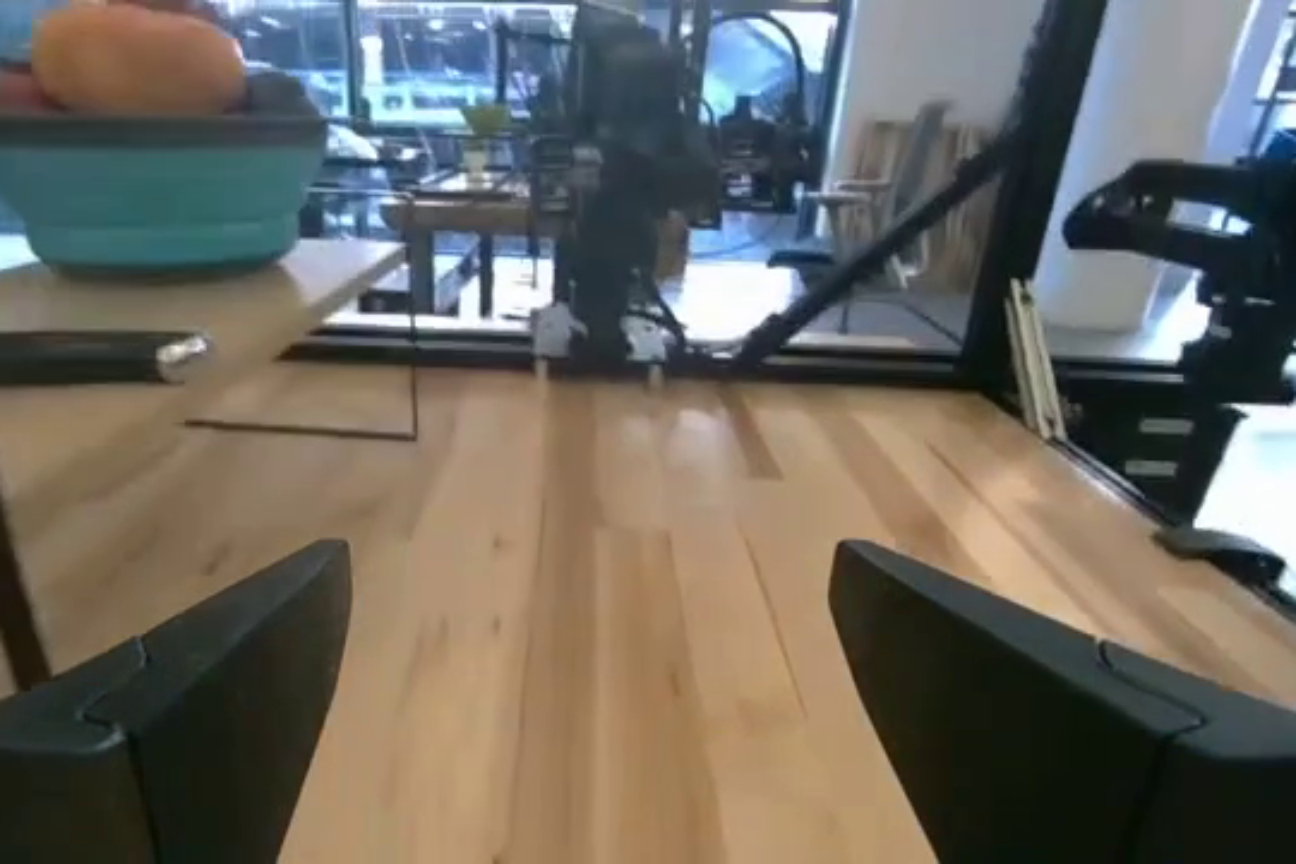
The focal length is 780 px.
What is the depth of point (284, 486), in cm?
51.6
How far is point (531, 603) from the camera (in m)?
0.402
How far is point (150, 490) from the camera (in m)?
0.503
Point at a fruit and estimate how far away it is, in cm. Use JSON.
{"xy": [128, 58], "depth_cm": 33.7}
